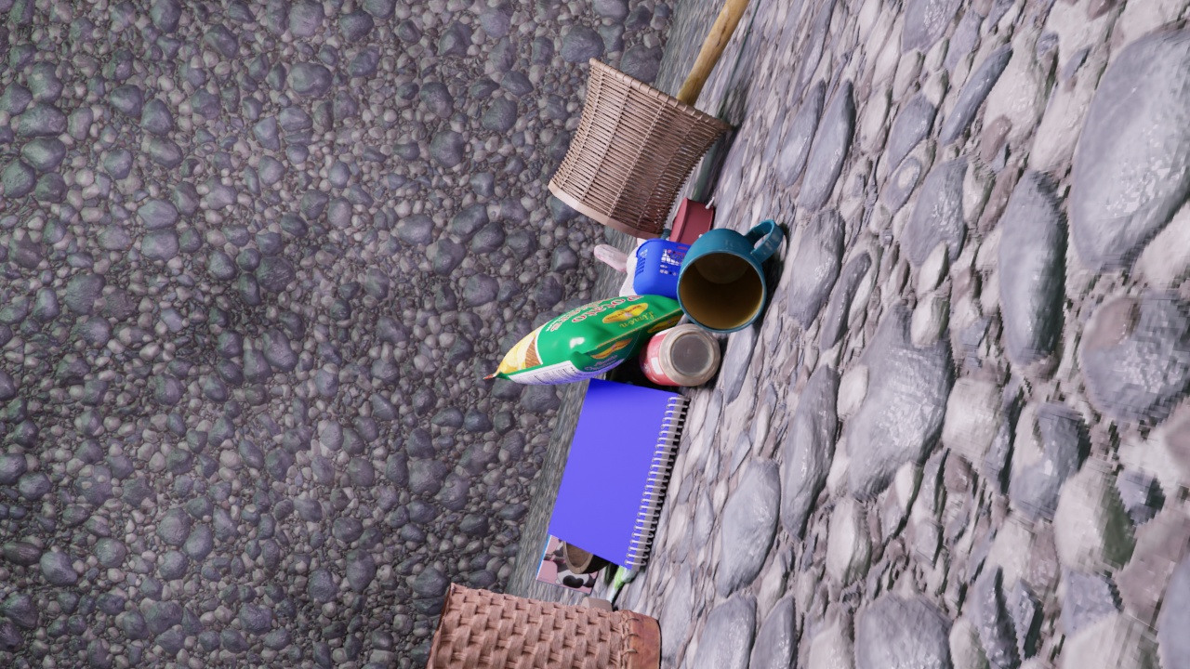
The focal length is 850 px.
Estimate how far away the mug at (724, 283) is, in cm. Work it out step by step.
Edge pixels: (727, 228), (727, 333)
True span ≈ 10.2 cm
Apparent span = 333 − 228 = 105 px
Distance from the camera = focal length × true span ÷ apparent span = 850 × 10.2 ÷ 105 = 82.6 cm
